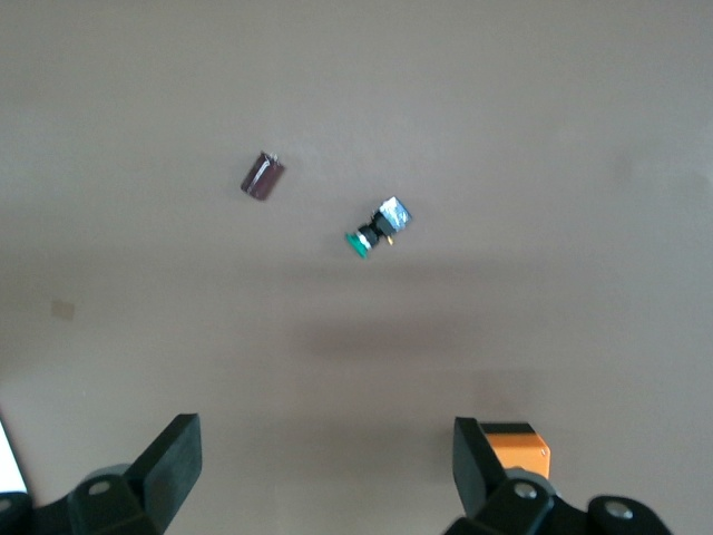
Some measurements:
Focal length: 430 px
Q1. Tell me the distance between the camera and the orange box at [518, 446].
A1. 52.5 cm

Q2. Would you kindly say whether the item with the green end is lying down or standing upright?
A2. Lying down

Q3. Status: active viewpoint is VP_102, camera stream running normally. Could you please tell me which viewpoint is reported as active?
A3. The active viewpoint is VP_102.

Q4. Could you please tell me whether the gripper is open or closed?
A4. The gripper is open.

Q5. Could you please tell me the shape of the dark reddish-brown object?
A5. Roughly rectangular

